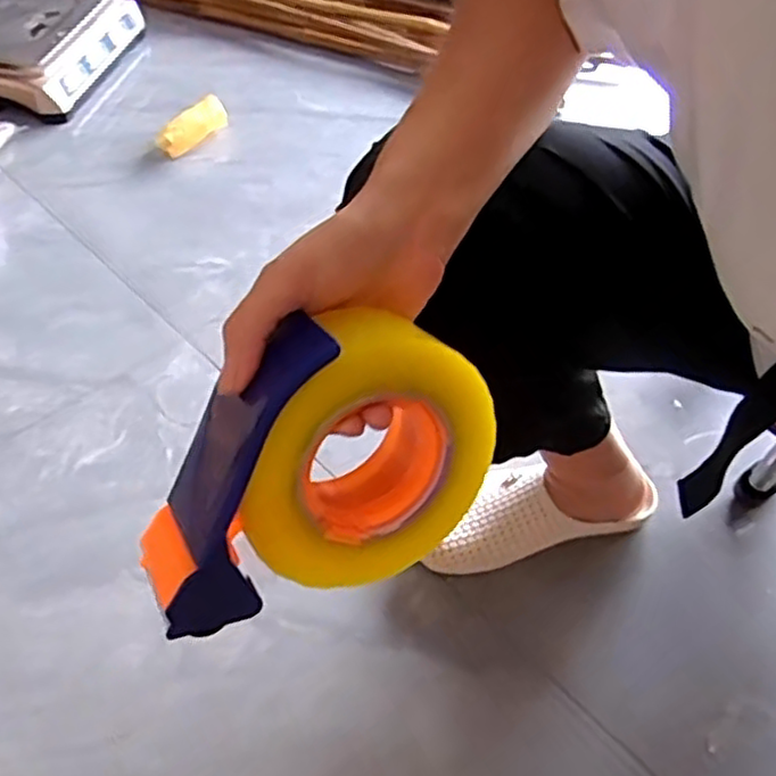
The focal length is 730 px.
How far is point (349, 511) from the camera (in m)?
0.328
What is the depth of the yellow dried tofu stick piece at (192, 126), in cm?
115.0
